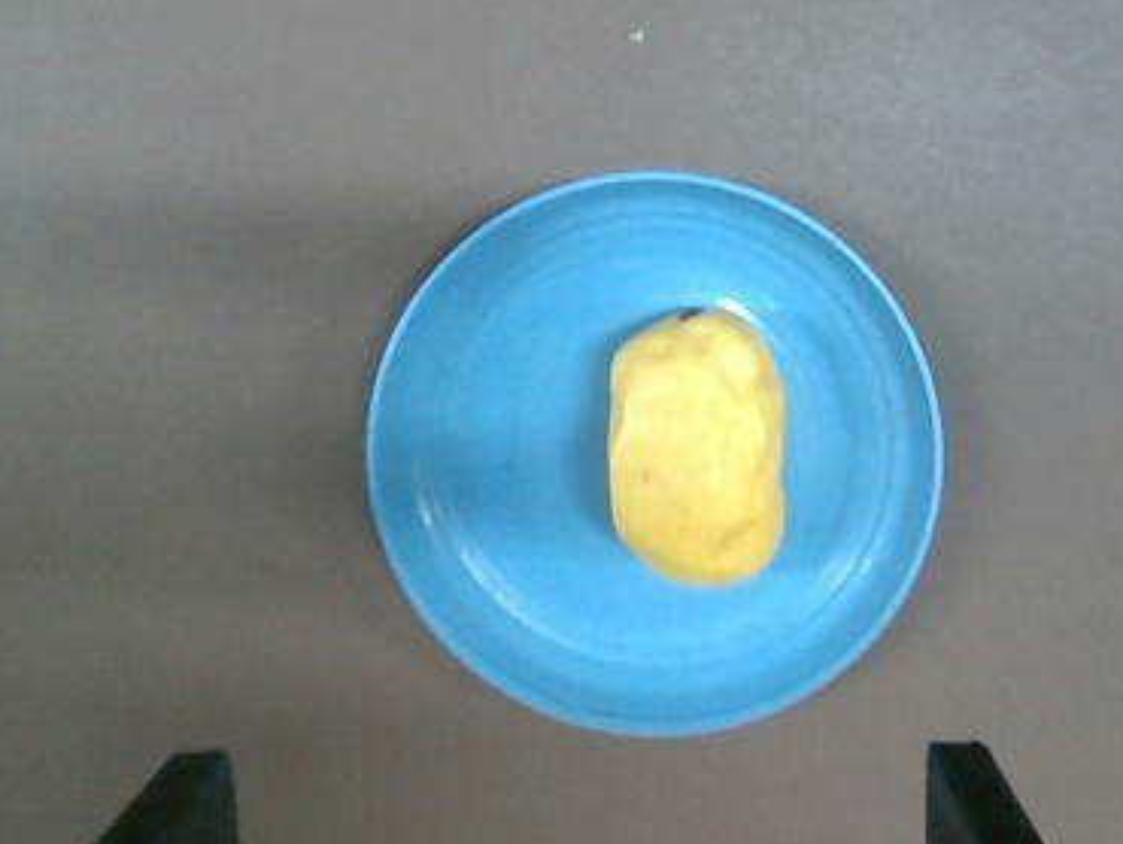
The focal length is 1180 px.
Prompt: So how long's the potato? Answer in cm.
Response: 9 cm

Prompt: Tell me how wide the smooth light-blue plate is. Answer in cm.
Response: 20 cm

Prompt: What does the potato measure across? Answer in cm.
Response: 6 cm

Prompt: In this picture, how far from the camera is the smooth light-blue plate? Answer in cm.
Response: 41 cm

